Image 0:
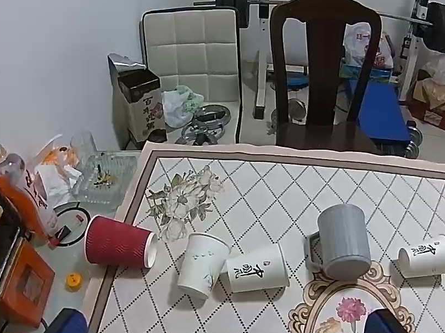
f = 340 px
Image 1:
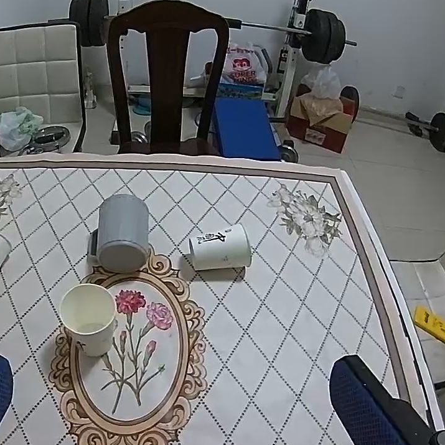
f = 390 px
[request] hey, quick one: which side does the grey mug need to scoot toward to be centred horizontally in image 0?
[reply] left
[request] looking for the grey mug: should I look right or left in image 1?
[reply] left
